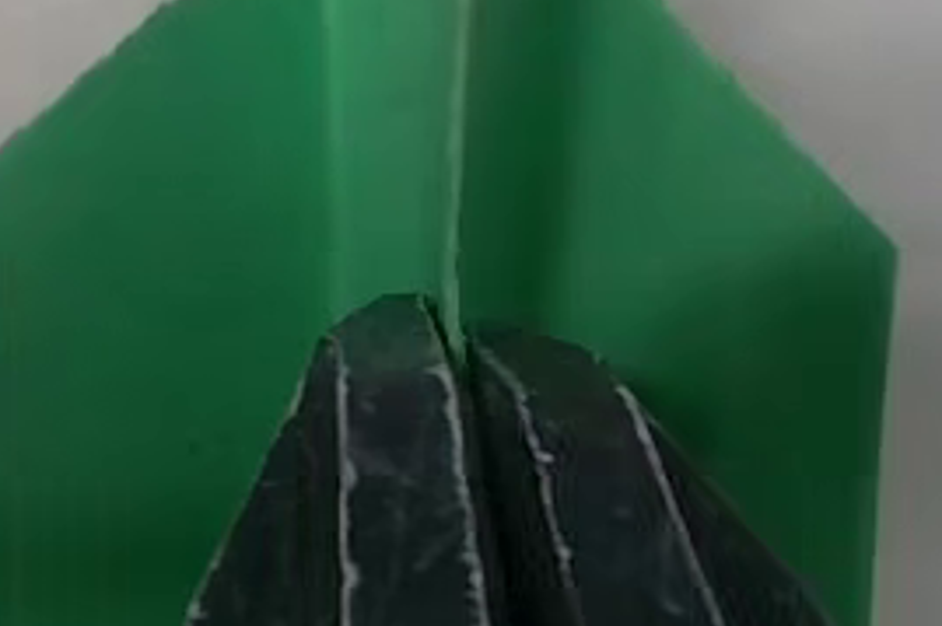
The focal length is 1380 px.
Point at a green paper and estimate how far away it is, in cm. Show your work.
Location: (551, 197)
Endpoints: (27, 130), (793, 145)
Apparent span = sqrt((793 - 27)**2 + (145 - 130)**2) = 766 px
Physical span ~ 6.5 cm
Distance from the camera = focal length * physical span / apparent span = 1380 * 6.5 / 766 = 11.7 cm
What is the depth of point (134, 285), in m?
0.113
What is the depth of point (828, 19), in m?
0.119
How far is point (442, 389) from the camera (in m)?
0.077
